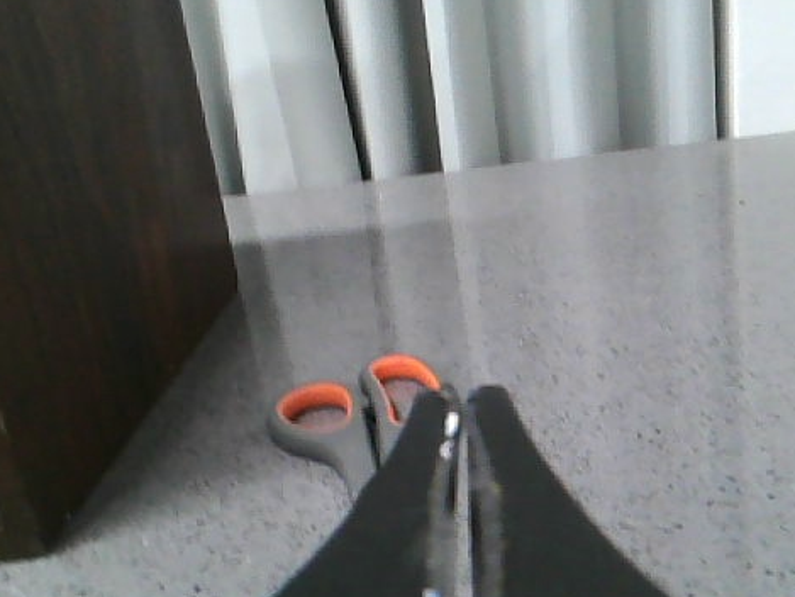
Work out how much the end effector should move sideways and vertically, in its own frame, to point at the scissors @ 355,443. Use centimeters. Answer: left by 3.9cm; down by 12.3cm
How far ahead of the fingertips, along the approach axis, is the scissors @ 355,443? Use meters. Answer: 0.174m
